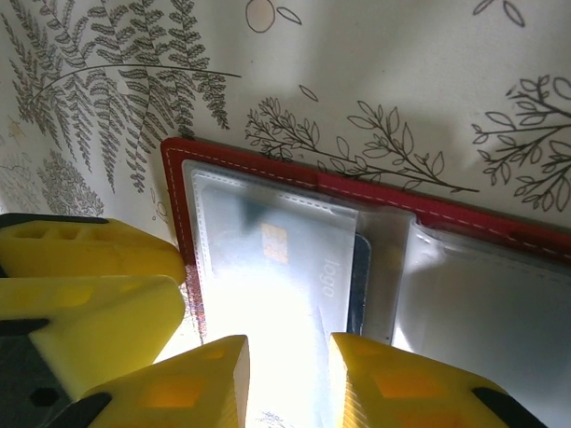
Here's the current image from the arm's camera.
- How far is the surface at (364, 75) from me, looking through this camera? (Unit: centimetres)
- Roughly 7.6 cm
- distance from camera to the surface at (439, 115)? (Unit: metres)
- Roughly 0.070 m
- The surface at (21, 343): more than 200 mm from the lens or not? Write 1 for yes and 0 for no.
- 0
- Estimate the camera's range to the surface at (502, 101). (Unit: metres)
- Roughly 0.063 m
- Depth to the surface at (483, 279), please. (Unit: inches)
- Roughly 3.0 in
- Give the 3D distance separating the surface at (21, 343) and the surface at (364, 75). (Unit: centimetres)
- Roughly 9.6 cm
